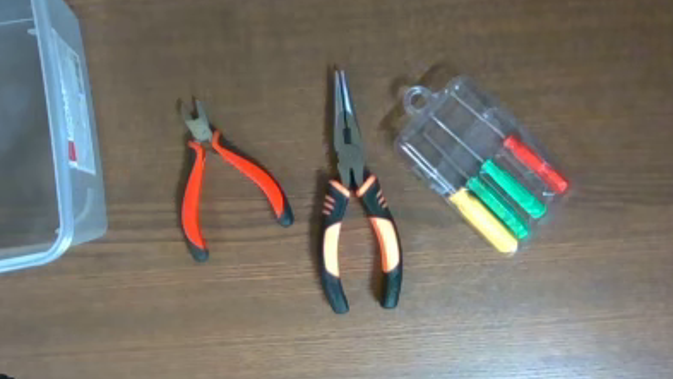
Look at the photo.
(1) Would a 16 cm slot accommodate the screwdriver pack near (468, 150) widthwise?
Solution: yes
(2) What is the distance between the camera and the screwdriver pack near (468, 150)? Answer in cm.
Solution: 39.3 cm
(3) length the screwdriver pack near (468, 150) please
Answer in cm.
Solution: 13.6 cm
